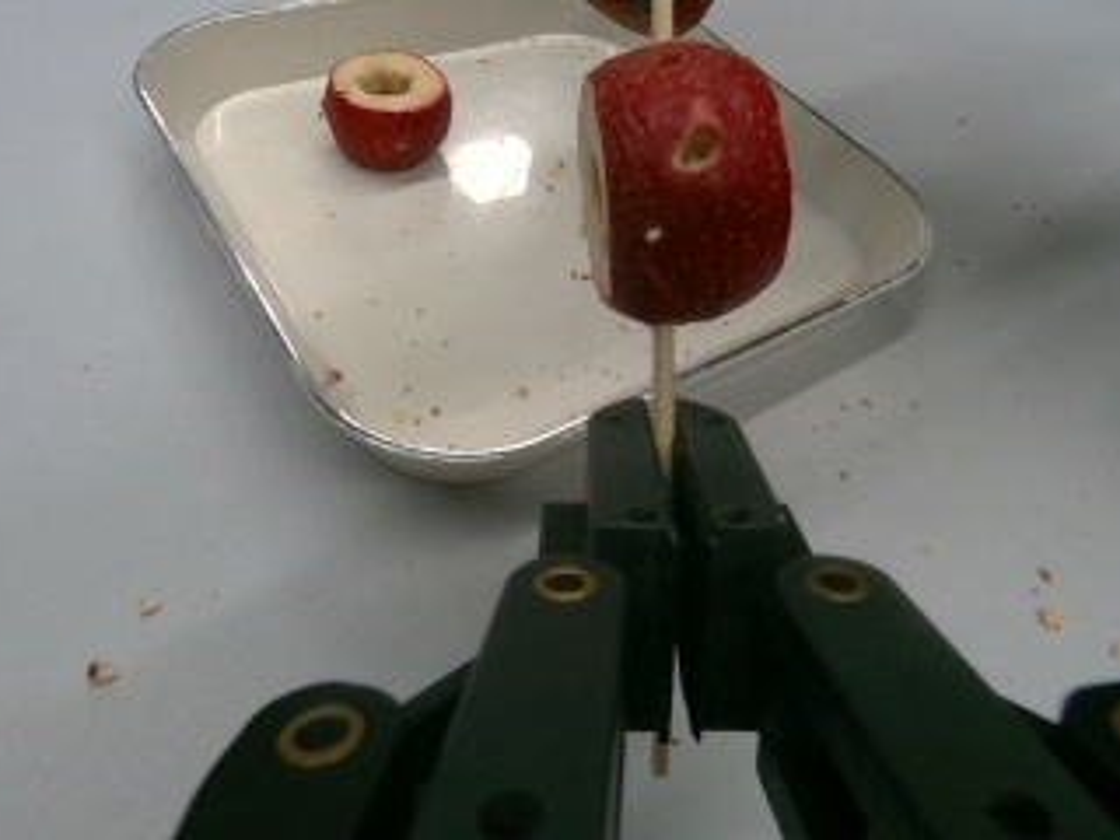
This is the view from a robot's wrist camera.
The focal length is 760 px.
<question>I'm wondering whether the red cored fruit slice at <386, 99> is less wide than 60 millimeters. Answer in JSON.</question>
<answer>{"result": true}</answer>
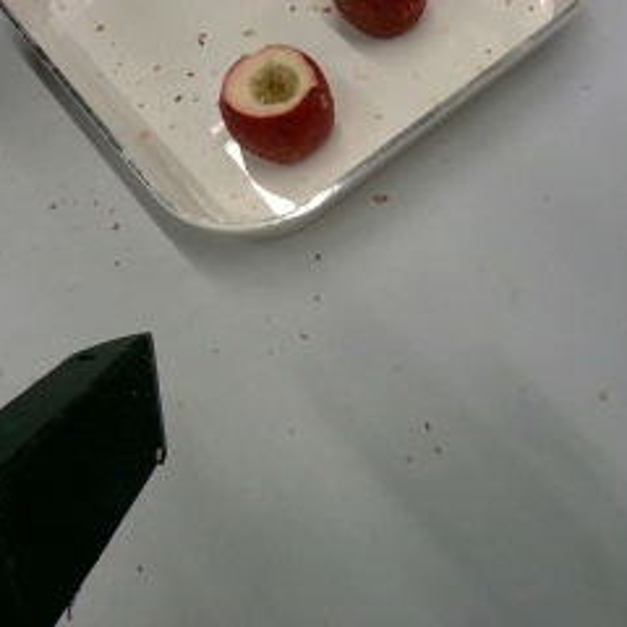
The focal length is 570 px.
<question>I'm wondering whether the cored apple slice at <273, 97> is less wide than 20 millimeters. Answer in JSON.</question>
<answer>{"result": false}</answer>
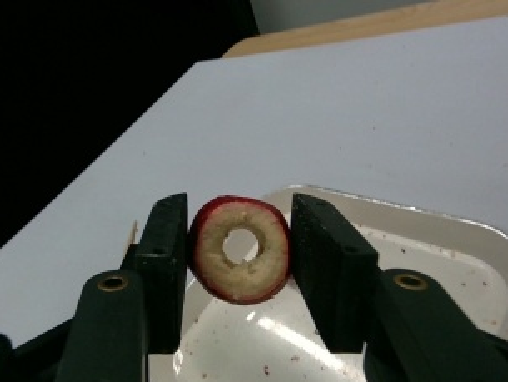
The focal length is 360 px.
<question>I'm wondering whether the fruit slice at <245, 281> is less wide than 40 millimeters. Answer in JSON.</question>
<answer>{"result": true}</answer>
